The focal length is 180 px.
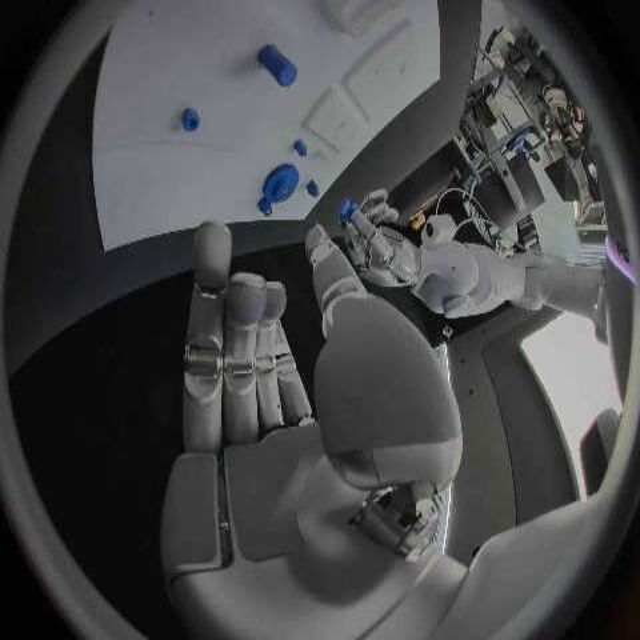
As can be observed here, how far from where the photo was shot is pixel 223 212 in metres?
0.223

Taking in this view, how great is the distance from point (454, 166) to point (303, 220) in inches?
51.68

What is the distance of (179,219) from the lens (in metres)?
0.174

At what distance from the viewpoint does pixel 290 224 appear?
407mm

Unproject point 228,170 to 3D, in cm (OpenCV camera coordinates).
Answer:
(-10.1, -14.1, 17.0)

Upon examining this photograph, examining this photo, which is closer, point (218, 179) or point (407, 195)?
point (218, 179)

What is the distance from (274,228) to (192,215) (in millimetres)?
208

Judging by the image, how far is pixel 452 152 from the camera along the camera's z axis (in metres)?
0.822

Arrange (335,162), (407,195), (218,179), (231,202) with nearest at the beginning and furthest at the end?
(218,179)
(231,202)
(335,162)
(407,195)

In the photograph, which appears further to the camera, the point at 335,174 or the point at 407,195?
the point at 407,195

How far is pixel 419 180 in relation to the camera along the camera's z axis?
1060 mm

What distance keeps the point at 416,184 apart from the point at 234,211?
4.639 ft

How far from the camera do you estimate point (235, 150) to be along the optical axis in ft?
0.499

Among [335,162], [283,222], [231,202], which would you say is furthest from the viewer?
[283,222]

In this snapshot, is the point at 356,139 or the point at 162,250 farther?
the point at 356,139

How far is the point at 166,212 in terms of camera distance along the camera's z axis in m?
0.151

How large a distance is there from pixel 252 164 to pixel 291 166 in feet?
0.206

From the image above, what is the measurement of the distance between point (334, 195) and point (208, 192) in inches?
12.57

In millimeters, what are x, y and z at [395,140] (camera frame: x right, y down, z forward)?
(184, -326, 308)

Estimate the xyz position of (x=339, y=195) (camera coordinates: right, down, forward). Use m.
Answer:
(0.064, -0.257, 0.421)

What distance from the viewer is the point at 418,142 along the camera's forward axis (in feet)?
1.156

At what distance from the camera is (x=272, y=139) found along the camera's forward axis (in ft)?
0.558

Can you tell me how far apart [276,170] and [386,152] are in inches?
11.71
